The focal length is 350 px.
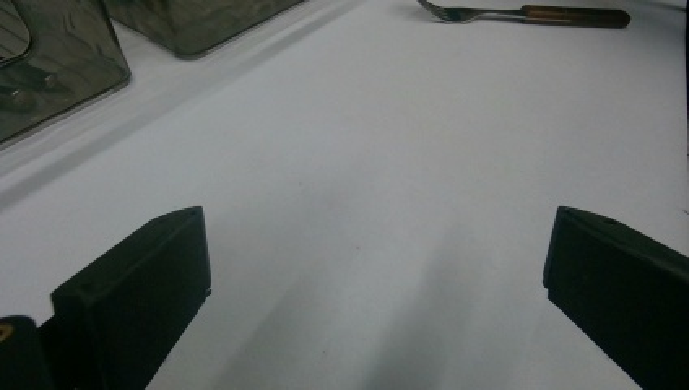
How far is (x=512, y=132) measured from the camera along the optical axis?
20.4 cm

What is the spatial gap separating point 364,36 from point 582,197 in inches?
6.67

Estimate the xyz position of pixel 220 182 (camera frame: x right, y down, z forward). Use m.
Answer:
(-0.055, -0.006, 0.157)

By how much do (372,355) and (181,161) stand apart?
4.61 inches

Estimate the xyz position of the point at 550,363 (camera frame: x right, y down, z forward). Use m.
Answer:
(0.075, 0.061, 0.127)

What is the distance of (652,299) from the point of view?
0.064 meters

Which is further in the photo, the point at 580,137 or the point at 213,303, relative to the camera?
the point at 580,137

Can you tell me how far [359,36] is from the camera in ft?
0.805

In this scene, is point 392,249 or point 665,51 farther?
point 665,51

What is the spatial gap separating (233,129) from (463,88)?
14.4 centimetres

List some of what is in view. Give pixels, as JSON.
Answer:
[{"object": "fork", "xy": [527, 13]}]

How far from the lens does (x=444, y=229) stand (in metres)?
0.157

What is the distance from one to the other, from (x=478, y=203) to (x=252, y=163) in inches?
4.29

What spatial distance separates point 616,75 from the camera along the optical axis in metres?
0.258

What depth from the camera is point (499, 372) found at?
12.3 cm

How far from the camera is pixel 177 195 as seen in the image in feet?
0.492

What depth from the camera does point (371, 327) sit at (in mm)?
127

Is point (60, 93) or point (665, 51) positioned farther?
point (665, 51)
